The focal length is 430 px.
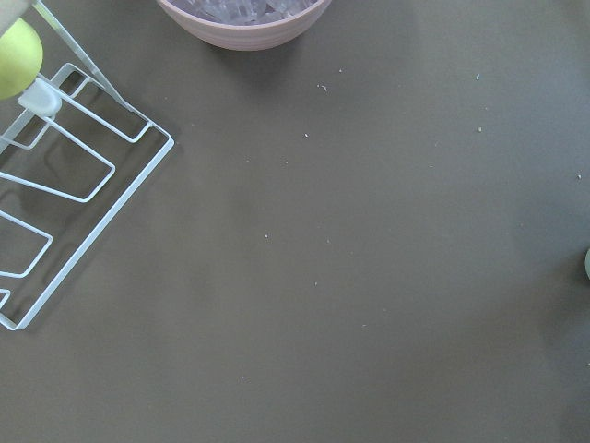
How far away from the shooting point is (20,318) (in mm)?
386

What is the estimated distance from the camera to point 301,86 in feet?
1.425

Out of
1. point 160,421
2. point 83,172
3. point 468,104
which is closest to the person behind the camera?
point 160,421

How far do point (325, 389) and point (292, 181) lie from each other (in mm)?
197

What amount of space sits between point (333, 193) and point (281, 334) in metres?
0.143

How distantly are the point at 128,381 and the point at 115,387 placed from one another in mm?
12

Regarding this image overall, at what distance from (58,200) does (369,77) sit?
0.327 m

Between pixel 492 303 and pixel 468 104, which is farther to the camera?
pixel 468 104

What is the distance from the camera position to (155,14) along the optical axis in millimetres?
436

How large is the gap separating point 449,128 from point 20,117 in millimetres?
419

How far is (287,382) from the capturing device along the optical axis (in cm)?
39.1

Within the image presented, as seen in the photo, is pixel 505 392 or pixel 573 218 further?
pixel 573 218

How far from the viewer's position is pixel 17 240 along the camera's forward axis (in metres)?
0.395

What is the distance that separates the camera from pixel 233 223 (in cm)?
41.0

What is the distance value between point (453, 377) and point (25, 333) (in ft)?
1.289

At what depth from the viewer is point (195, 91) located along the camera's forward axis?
1.399 ft

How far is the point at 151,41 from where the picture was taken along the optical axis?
0.432 metres

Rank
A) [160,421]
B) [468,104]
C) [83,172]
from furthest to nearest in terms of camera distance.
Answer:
[468,104], [83,172], [160,421]

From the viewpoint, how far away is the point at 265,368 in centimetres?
39.2

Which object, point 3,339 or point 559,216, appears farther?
point 559,216

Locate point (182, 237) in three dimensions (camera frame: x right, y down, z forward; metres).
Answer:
(-0.107, 0.013, 0.405)

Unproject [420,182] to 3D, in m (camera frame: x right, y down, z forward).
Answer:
(0.125, -0.041, 0.427)

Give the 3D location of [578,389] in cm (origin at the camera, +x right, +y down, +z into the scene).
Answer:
(27.0, 15.7, 40.6)
